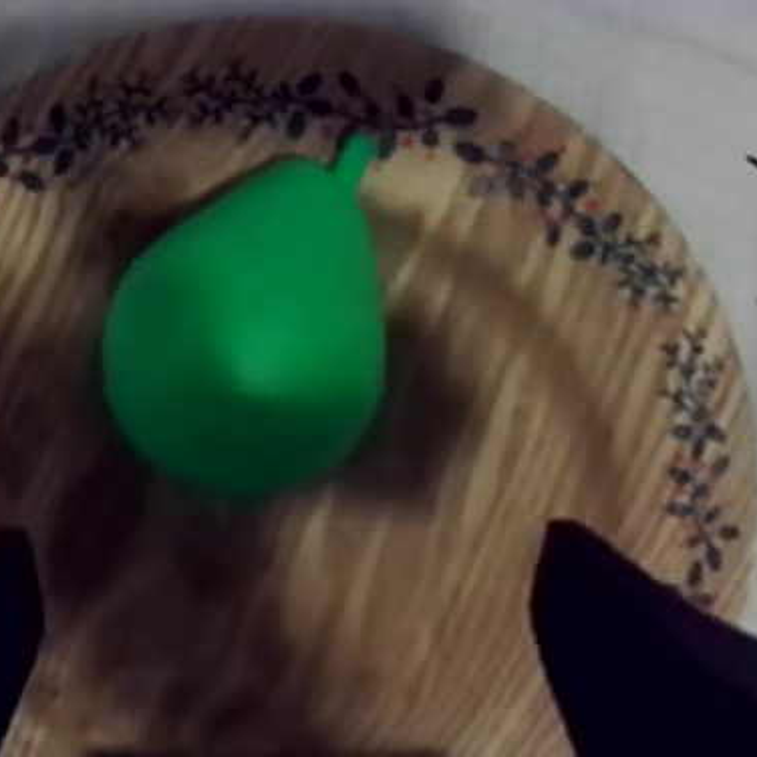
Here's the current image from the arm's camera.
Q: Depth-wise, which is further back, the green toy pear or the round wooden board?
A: The round wooden board.
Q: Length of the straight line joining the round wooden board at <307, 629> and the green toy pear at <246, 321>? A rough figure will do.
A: 4 in.
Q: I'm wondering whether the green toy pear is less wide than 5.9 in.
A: Yes.
